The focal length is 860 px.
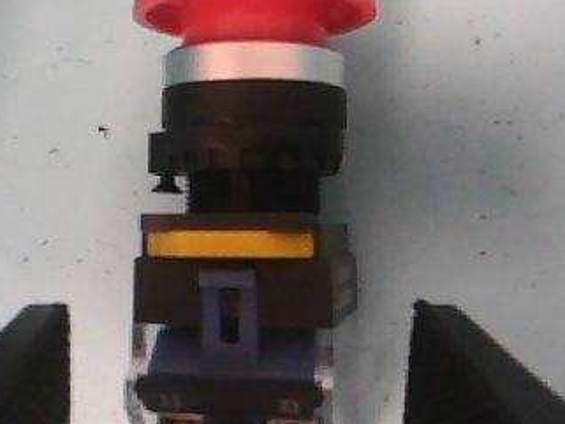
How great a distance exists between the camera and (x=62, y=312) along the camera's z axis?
0.112 meters

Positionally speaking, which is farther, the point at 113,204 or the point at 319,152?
the point at 113,204

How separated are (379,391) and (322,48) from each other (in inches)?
2.55

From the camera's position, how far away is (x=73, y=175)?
0.168 m

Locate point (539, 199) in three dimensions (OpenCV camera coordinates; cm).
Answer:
(4.6, -0.2, 15.9)

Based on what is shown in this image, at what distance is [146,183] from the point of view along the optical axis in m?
0.166

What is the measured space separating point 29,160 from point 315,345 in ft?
0.245

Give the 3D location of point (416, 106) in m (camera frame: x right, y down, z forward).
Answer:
(0.025, -0.020, 0.162)

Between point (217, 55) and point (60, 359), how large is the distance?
0.171 ft

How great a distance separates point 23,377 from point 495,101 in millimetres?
102

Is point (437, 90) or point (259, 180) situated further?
point (437, 90)

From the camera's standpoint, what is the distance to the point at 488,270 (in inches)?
6.31

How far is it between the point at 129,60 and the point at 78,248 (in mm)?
38

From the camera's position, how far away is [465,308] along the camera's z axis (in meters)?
0.161

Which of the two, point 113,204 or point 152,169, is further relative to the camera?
point 113,204

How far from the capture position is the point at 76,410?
169 millimetres

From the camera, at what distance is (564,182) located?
0.159 m

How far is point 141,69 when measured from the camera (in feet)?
0.545

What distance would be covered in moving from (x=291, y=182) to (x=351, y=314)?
30 mm

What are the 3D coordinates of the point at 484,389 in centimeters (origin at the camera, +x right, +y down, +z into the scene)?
(2.1, 1.8, 9.3)

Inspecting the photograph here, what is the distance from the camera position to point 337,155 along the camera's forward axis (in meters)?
0.140
